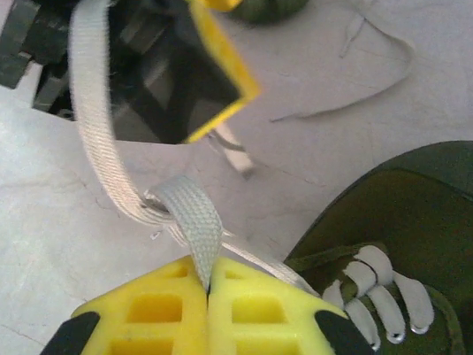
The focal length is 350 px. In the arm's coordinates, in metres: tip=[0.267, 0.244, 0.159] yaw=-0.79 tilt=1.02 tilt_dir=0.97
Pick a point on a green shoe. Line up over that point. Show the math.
Green shoe: at (420, 204)
Where the gripper would land: (206, 274)
Offset right in the image: about 0.085 m
Offset up in the image: about 0.048 m
Image right, in the arm's axes = (cos(yaw), sin(yaw)) = (cos(-0.79), sin(-0.79)) = (0.704, -0.710)
Image up, in the arm's axes = (-sin(yaw), cos(yaw)) = (0.710, 0.704)
Move = offset right * image right + offset up * image up = 0.085 * (0.704, -0.710) + 0.048 * (0.710, 0.704) = (0.094, -0.027) m
Target = tip + move = (0.267, 0.244) + (0.094, -0.027) = (0.361, 0.217) m
Length of the move = sqrt(0.094^2 + (-0.027)^2) = 0.098 m
Already lined up (within 0.02 m)? 0.098 >= 0.02, so no
